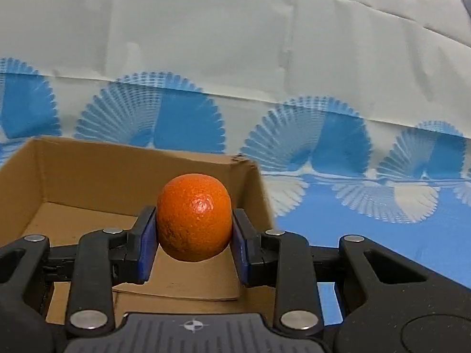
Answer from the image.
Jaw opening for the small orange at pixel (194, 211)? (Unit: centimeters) 2.8
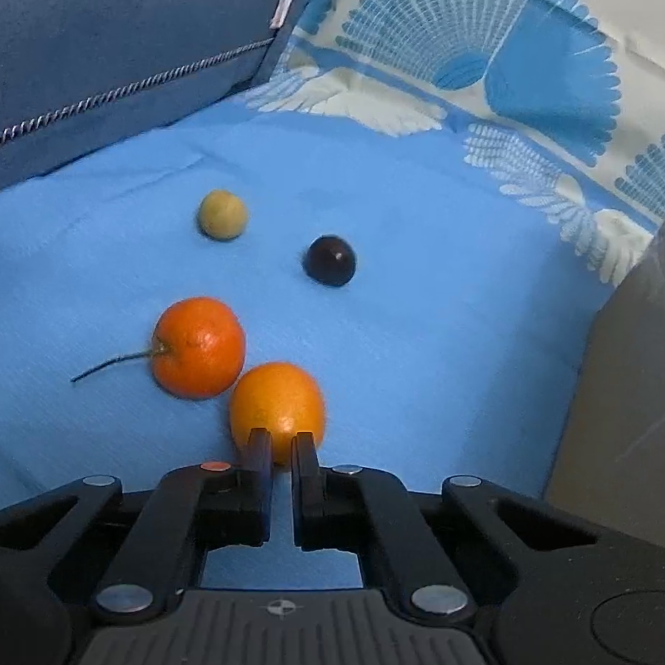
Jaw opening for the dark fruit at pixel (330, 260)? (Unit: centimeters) 2.6
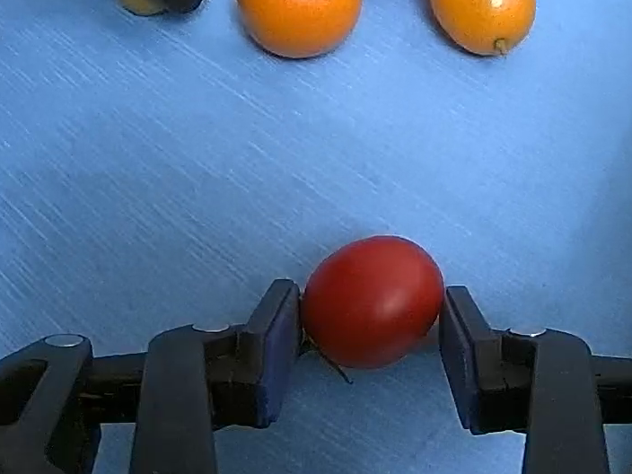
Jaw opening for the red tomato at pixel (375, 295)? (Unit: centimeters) 3.0
